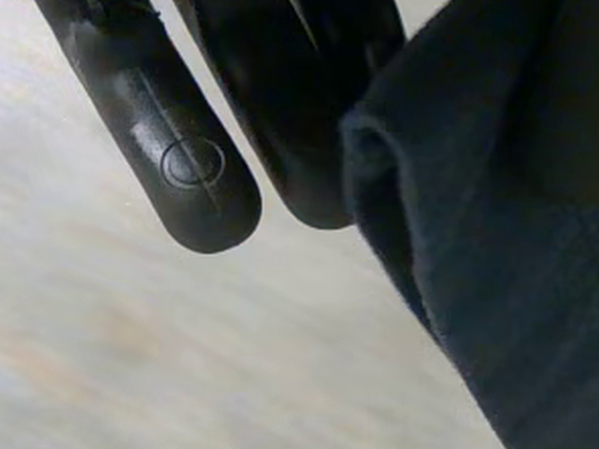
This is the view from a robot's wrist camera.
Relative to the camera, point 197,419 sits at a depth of 58.8 cm.
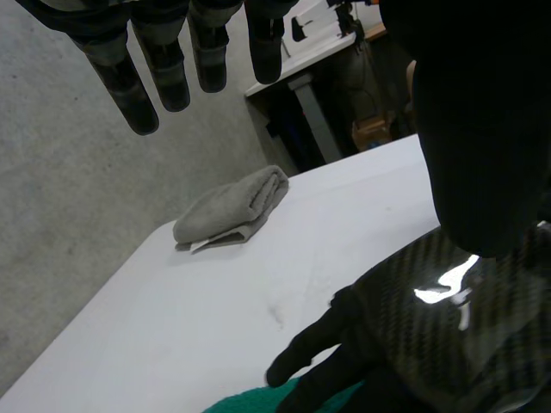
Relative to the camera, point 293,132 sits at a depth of 189.0 cm.
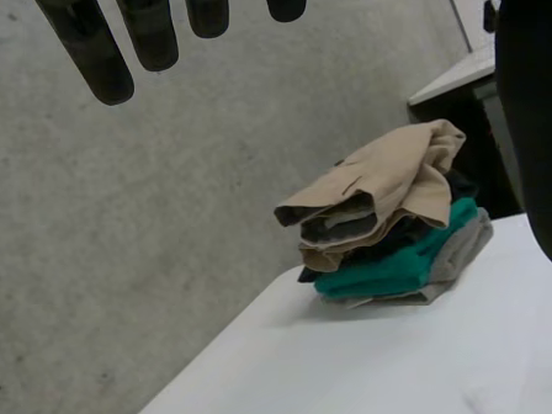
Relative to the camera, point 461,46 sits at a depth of 246.5 cm.
